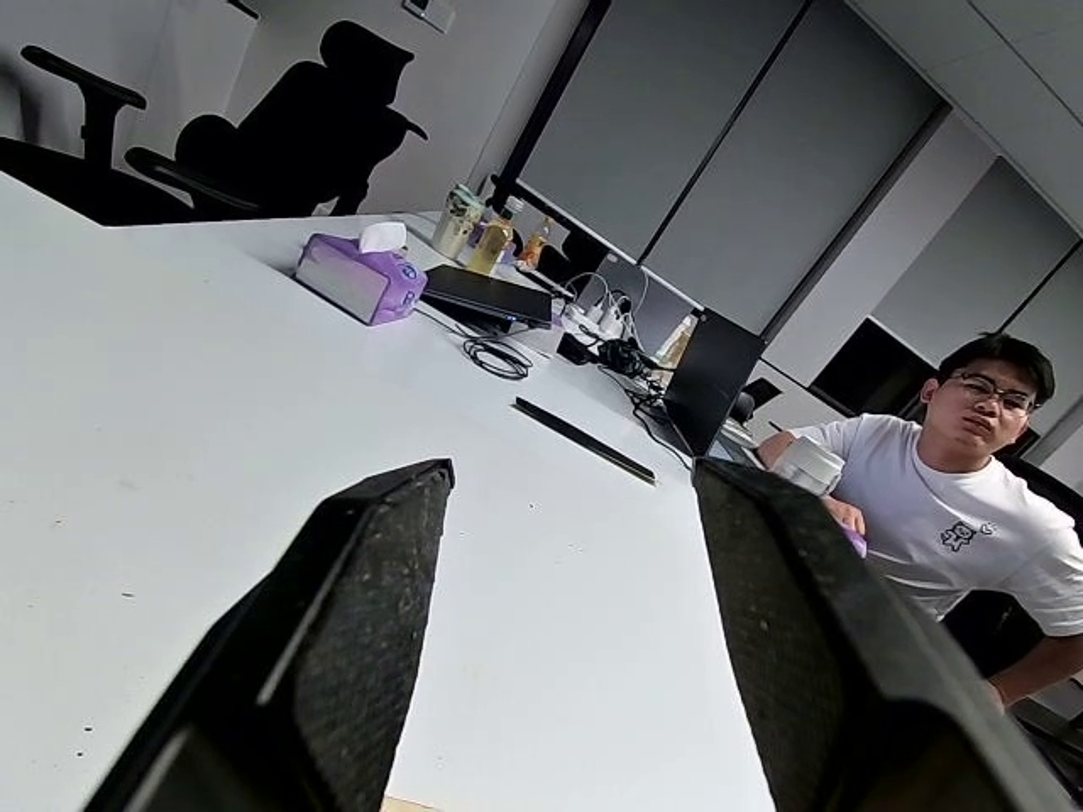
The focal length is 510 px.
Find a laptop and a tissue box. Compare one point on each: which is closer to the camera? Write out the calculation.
Laptop: pixel (711, 383), depth: about 94.2 cm
Tissue box: pixel (359, 279), depth: about 53.0 cm
Comparison: 53.0 < 94.2
Closer: tissue box
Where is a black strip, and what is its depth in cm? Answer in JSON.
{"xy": [584, 438], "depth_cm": 65.4}
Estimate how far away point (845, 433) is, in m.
1.258
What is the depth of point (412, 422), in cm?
43.1
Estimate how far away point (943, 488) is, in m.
1.074
